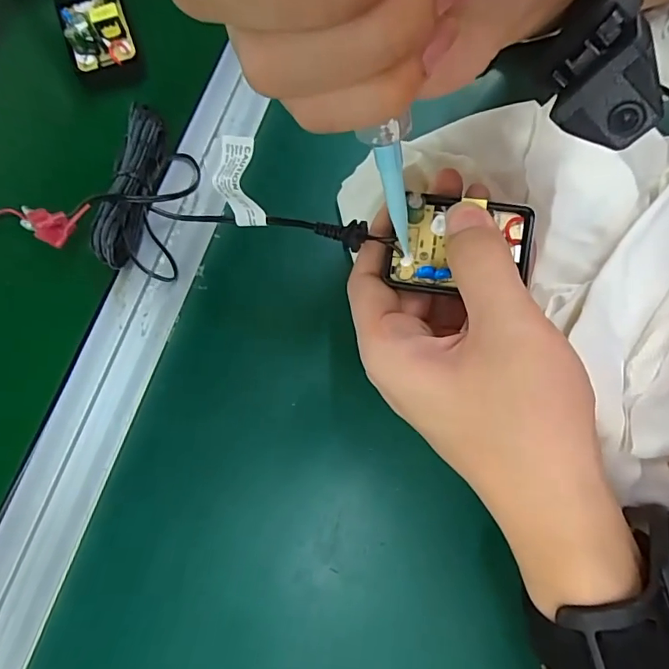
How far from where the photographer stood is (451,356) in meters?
0.18

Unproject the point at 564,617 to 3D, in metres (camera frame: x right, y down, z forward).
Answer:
(0.074, 0.092, 0.156)

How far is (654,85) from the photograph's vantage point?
0.15m

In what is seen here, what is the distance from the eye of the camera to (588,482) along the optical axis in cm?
15.6

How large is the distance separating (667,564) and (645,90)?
0.518ft

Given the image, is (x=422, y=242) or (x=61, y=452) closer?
(x=422, y=242)

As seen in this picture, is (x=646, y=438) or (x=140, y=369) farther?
(x=140, y=369)

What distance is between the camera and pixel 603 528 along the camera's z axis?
6.11 inches

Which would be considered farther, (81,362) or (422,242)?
(81,362)

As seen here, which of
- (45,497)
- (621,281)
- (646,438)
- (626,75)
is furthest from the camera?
(45,497)

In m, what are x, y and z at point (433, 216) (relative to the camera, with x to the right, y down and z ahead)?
(0.042, -0.050, 0.204)

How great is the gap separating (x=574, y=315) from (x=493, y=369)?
0.08 metres

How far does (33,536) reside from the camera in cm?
23.9

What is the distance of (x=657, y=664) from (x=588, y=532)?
4.3cm

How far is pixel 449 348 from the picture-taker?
181 mm

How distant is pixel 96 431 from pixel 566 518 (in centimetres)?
22.1

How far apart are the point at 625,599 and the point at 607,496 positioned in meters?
0.03

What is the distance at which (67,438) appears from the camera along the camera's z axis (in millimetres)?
251

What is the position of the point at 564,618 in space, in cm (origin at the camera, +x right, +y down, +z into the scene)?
(7.5, 9.2, 15.6)

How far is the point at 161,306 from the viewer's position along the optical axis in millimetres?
267

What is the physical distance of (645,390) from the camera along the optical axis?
0.686ft

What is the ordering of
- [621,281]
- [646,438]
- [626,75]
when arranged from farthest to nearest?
[621,281] → [646,438] → [626,75]

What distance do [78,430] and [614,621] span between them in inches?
9.70
